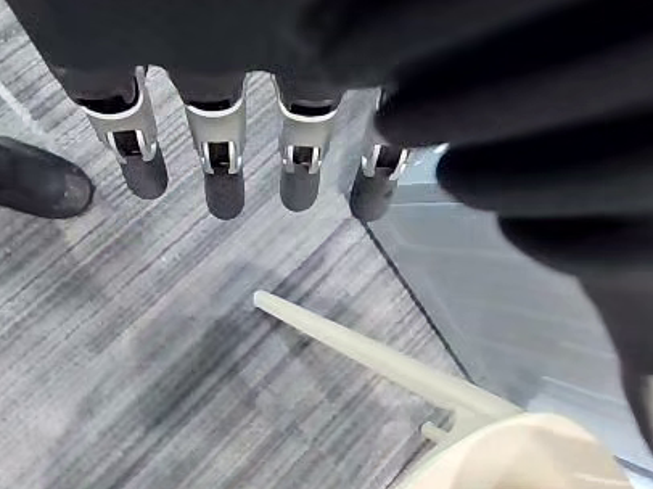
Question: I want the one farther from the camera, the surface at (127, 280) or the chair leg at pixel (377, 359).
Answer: surface at (127, 280)

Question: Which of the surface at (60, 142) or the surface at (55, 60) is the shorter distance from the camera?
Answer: surface at (55, 60)

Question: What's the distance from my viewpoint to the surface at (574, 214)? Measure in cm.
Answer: 7.2

